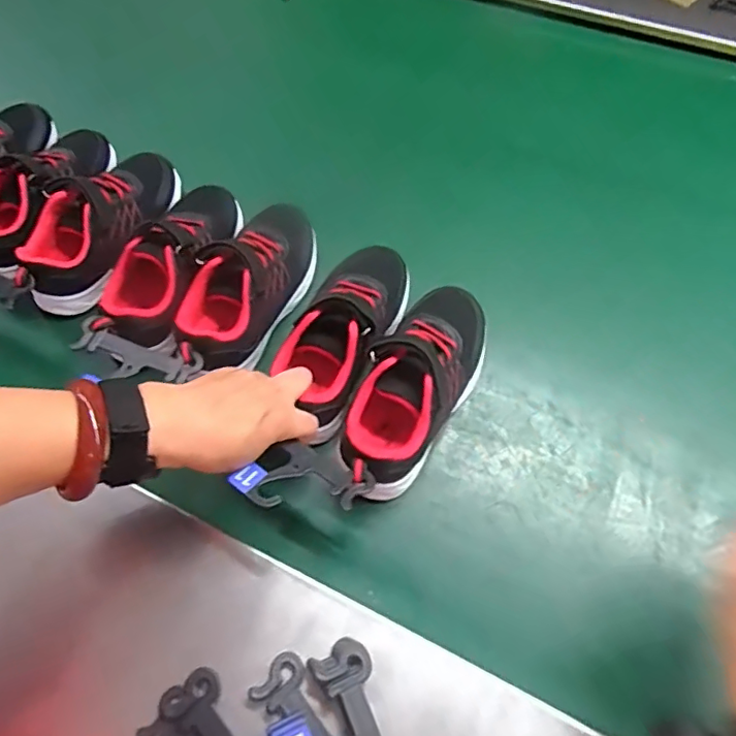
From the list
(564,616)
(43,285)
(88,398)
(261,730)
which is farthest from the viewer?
(43,285)

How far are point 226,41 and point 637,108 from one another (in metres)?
0.923

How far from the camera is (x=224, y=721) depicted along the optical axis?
37.5 cm

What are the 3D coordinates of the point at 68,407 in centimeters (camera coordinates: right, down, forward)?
(-17.3, 2.3, 32.6)

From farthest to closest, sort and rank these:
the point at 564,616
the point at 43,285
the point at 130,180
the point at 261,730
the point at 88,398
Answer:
the point at 130,180, the point at 43,285, the point at 564,616, the point at 261,730, the point at 88,398

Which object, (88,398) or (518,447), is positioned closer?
(88,398)

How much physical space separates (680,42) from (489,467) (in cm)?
67.0

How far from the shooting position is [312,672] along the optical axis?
38.7 cm

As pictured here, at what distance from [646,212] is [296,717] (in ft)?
2.254

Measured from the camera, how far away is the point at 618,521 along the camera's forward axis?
0.473 metres

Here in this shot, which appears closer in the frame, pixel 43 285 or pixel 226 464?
pixel 226 464

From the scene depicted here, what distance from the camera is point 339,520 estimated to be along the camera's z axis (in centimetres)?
47.1

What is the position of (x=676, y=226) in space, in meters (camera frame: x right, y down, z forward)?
(0.387, -0.180, 0.744)

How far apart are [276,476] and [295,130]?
1479 mm

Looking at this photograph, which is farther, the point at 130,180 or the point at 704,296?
the point at 704,296

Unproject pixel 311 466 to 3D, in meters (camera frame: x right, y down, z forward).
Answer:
(-0.041, 0.068, 0.413)

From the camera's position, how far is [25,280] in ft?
1.559

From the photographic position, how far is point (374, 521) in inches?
18.68

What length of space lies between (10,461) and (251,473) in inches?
5.84

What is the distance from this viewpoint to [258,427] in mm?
391

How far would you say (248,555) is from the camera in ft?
1.406

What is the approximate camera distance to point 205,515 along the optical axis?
458 millimetres

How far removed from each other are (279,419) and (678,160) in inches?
25.38
